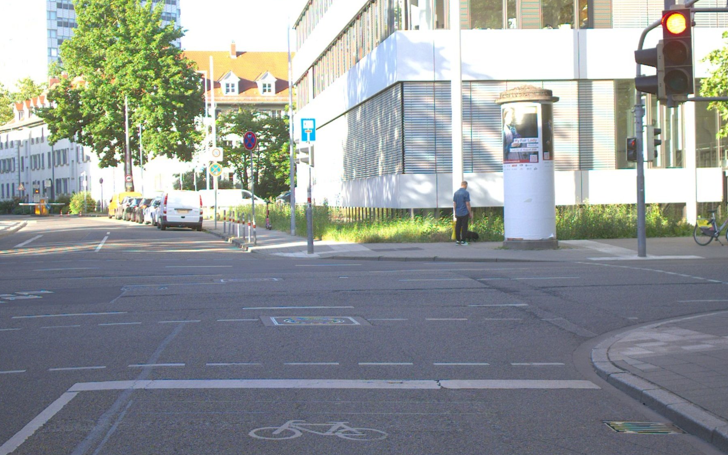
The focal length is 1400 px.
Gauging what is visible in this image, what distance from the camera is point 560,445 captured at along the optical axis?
29.4 feet

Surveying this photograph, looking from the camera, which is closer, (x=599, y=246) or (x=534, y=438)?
(x=534, y=438)

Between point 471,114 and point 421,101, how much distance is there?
418cm

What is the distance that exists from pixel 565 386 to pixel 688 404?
1.48 metres

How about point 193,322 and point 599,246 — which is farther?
point 599,246

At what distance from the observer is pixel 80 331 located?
1599 centimetres

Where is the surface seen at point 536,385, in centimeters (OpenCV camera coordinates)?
(143, 130, 1158)

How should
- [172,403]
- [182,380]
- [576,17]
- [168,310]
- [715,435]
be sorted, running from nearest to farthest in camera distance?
[715,435] → [172,403] → [182,380] → [168,310] → [576,17]

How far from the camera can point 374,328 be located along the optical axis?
16.1 meters

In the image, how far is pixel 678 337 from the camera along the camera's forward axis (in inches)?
588

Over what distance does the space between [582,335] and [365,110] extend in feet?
153

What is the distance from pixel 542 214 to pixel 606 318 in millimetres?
19028

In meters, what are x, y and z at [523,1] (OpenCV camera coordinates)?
(5.97, -8.42, 52.22)

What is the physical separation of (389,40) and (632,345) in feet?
134

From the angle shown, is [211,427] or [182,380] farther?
[182,380]

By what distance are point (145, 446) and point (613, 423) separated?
333cm

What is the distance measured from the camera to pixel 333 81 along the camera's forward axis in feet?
251

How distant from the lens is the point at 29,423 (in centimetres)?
958

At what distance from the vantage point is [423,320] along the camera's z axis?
1693cm

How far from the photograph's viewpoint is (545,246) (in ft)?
118

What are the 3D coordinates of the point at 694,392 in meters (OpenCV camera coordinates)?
(2.55, 1.26, 10.76)

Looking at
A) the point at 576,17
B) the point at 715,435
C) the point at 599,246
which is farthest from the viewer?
the point at 576,17

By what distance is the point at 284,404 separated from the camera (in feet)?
34.2
